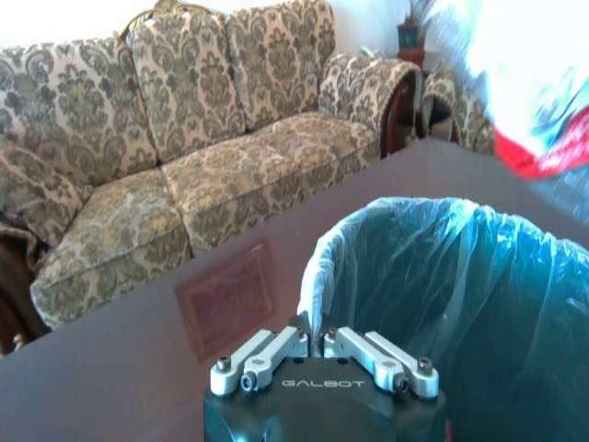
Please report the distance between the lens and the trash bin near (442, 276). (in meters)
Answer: around 0.320 meters
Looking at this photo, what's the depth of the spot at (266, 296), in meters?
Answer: around 0.743 meters
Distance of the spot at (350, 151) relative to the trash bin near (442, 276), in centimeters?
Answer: around 126.1 centimeters
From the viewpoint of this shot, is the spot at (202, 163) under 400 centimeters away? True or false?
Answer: true
